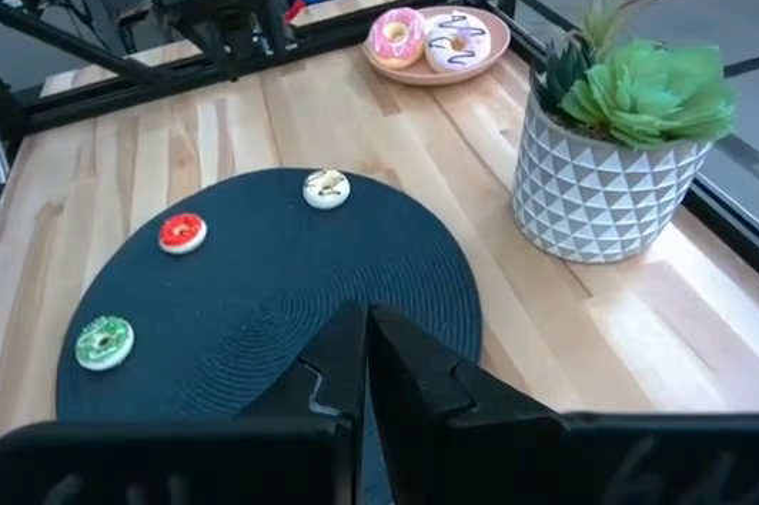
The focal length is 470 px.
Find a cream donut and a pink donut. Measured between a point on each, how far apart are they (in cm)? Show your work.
Cream donut: at (460, 47), depth ≈ 59.3 cm
Pink donut: at (395, 33), depth ≈ 63.0 cm
Offset in the image plane ≈ 8.5 cm
Depth offset = 63.0 − 59.3 = 3.7 cm
Total distance = √(offset in the image plane² + depth offset²) = √(8.5² + 3.7²) = 9.3 cm
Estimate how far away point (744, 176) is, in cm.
151.1
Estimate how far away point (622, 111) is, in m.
0.31
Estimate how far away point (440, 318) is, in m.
0.39
